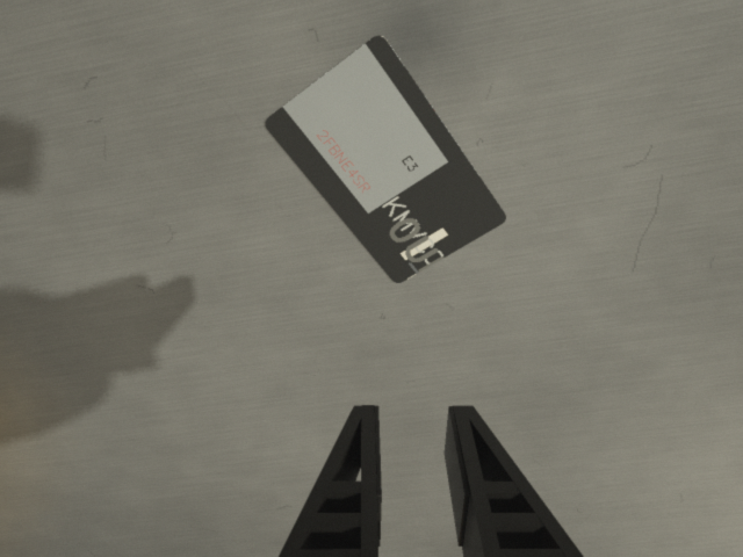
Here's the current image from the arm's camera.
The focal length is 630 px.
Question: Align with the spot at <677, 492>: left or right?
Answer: right

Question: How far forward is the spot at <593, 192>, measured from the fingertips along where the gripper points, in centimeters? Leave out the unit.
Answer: 13.4

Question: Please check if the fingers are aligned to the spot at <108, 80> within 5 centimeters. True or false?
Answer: false

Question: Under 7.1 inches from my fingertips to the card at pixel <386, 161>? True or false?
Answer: true

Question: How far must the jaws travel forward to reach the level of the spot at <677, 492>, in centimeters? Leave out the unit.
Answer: 13.7

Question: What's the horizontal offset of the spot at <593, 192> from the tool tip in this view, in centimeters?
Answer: 7.9 right

